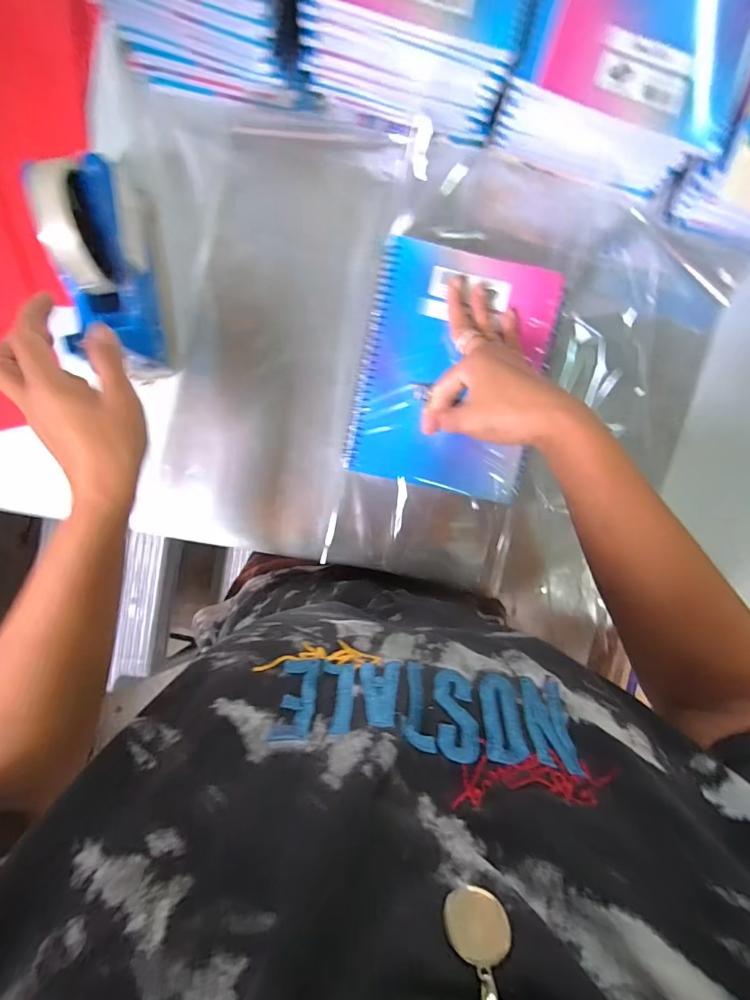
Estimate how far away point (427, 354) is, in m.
0.376
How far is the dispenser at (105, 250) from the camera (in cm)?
36.4
